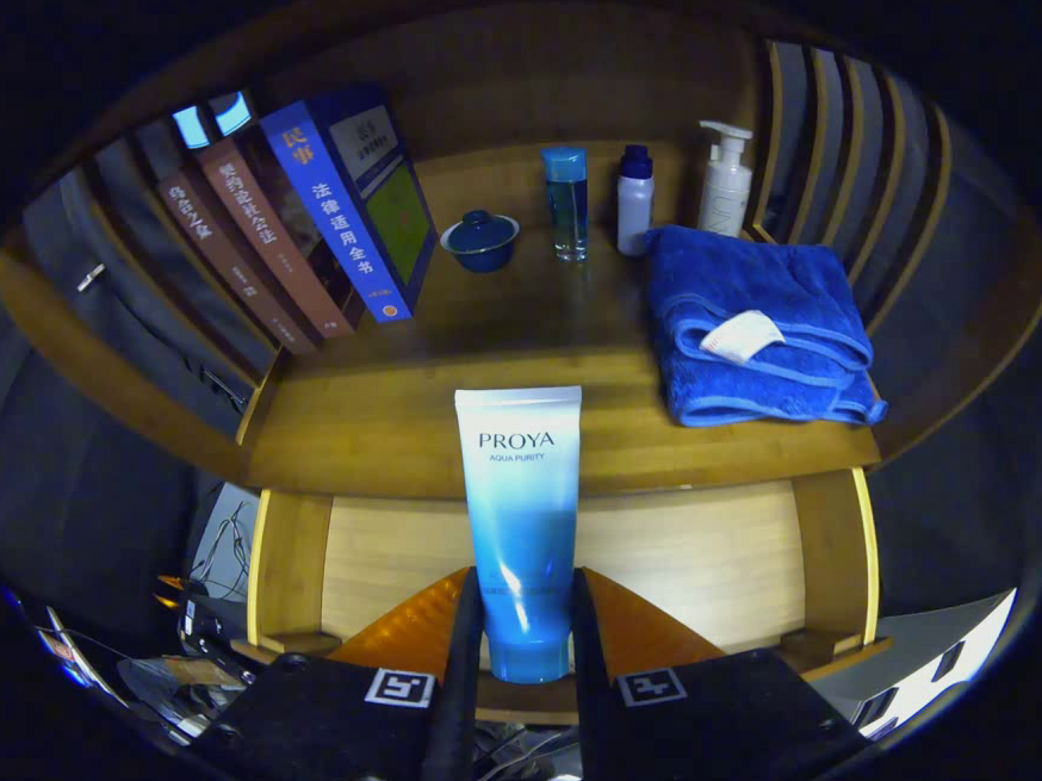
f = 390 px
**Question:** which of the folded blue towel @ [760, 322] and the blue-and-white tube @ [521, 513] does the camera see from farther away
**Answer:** folded blue towel

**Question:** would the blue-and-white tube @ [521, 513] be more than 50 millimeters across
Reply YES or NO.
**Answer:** NO.

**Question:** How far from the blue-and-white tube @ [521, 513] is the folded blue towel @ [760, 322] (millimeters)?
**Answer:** 201

